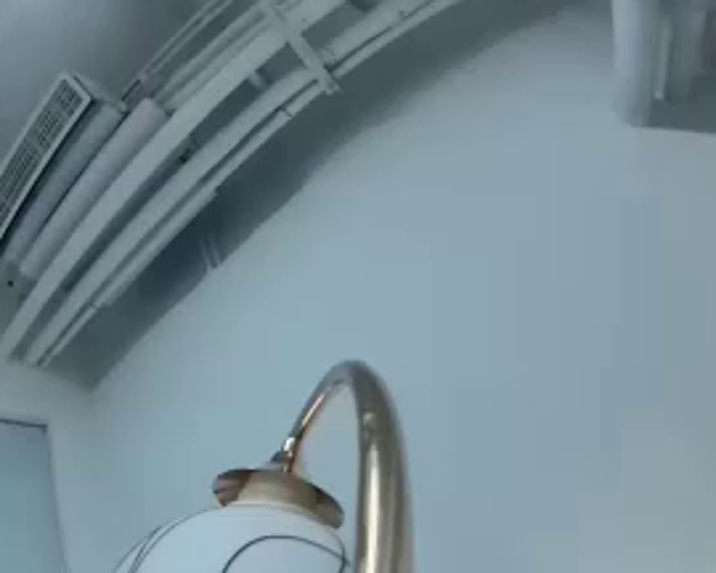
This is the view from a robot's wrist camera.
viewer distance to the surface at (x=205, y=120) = 1.712 metres
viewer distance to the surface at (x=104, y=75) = 1.786 metres
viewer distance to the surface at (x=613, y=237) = 1.181 metres
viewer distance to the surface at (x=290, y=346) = 1.559 metres
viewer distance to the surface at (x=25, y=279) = 2.104 metres
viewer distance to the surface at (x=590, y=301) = 1.141 metres
